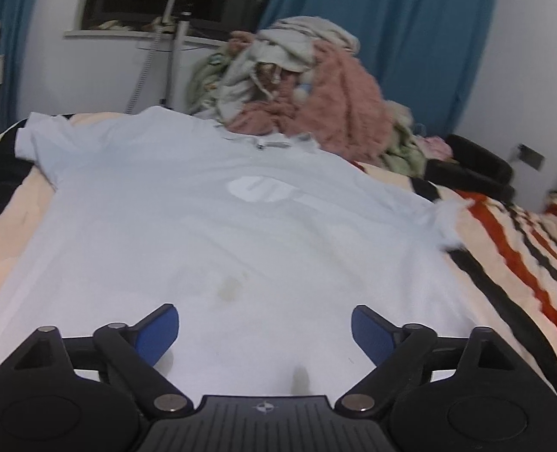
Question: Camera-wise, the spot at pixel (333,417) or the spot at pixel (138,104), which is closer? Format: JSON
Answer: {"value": "spot at pixel (333,417)"}

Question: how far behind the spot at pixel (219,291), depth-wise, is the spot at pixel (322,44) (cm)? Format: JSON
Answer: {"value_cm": 83.4}

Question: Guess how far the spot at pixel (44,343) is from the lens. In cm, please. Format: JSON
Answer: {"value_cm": 7.2}

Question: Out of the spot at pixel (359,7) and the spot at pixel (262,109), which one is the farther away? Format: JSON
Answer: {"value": "spot at pixel (359,7)"}

